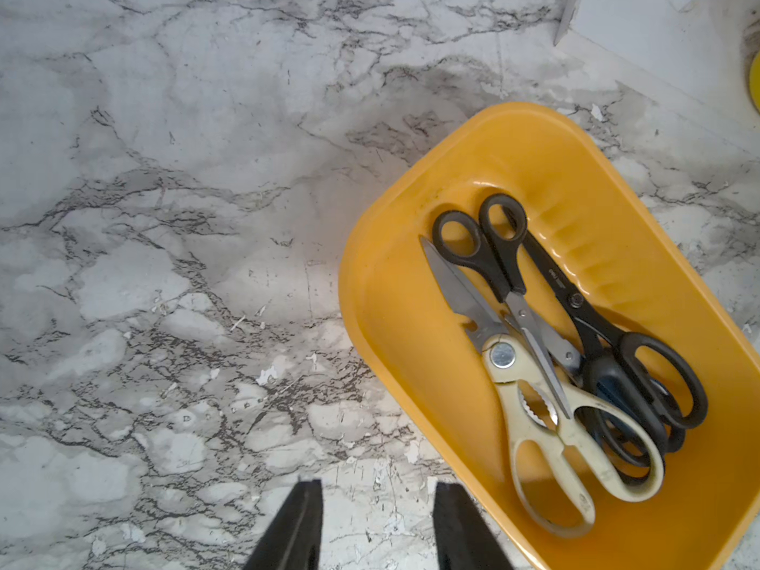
For someone facing the lens head-on, which arm, left or right, would have to reach across their body to touch the cream-handled shears located at [565, 429]? Right
With col = 1 - int(2 * x / width), which index would the cream-handled shears located at [565, 429] get, column 0 or column 1? Column 0
